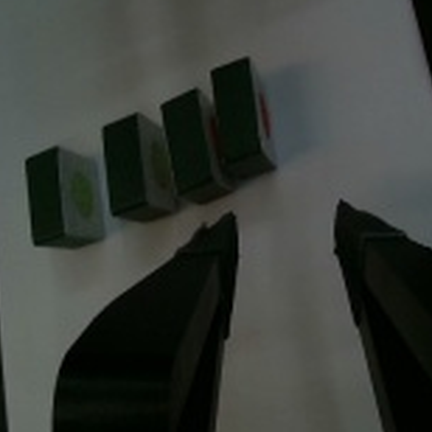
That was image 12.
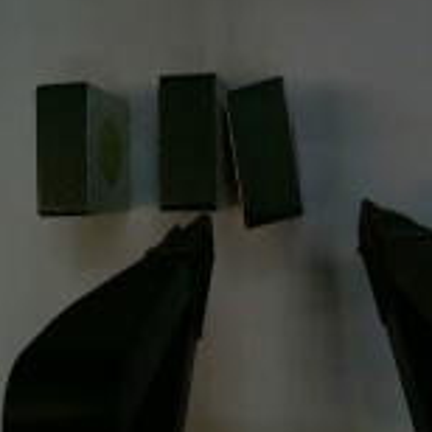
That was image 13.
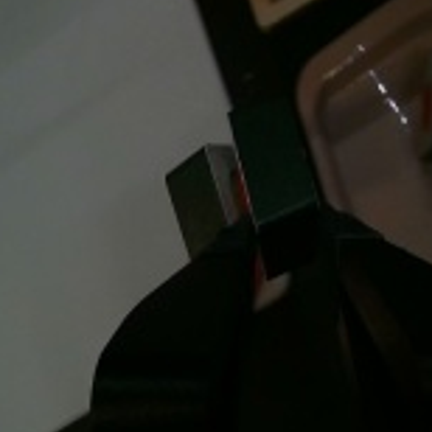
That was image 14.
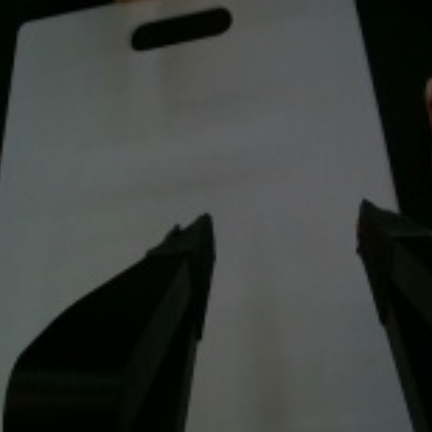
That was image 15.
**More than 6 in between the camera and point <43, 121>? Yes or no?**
Yes.

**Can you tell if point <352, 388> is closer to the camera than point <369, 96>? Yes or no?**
Yes.

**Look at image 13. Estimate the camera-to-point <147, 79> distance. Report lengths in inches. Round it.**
7 in.

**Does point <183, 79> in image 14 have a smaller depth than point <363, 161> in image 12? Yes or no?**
No.

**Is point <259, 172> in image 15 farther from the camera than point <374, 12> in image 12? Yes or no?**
Yes.

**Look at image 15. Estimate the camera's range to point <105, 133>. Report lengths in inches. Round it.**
12 in.

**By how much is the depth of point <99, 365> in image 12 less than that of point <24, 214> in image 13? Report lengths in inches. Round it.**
5 in.

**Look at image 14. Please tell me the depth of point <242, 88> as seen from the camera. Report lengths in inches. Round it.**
10 in.

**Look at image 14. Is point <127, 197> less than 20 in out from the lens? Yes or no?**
Yes.

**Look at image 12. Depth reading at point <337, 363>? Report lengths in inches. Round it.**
8 in.

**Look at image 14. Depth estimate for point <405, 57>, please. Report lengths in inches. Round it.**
9 in.

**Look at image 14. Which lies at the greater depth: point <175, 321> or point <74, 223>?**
Point <74, 223>.

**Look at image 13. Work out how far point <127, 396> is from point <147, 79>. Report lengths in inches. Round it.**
5 in.

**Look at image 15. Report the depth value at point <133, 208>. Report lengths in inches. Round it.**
12 in.

